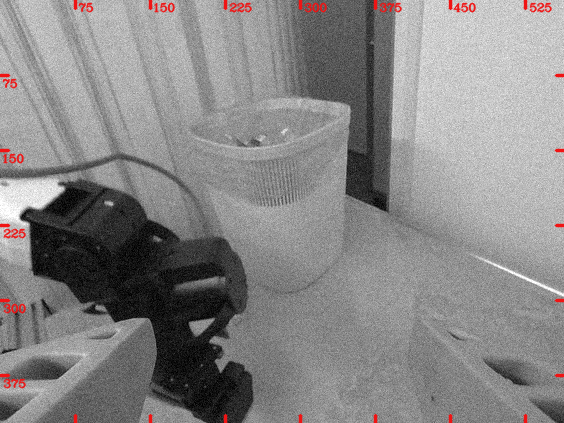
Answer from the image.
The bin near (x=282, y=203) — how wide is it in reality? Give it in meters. 0.245 meters
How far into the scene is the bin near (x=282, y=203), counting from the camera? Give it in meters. 0.547 meters
